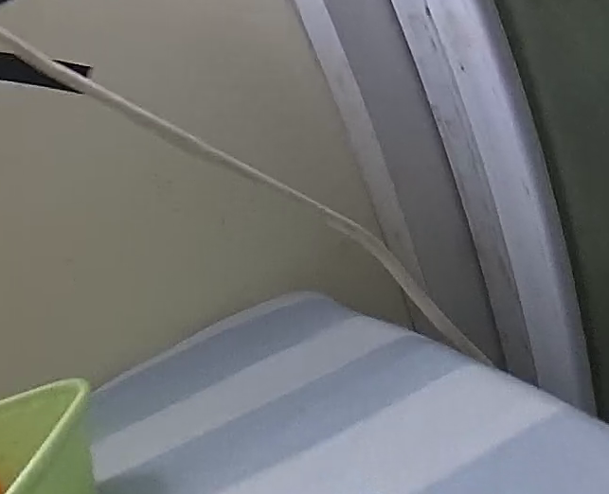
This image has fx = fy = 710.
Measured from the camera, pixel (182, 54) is 44.3 cm away.
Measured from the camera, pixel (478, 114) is 31.7 cm away.
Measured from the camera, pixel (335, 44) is 43.4 cm away.
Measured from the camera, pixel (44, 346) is 43.4 cm away.
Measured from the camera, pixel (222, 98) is 45.6 cm away.
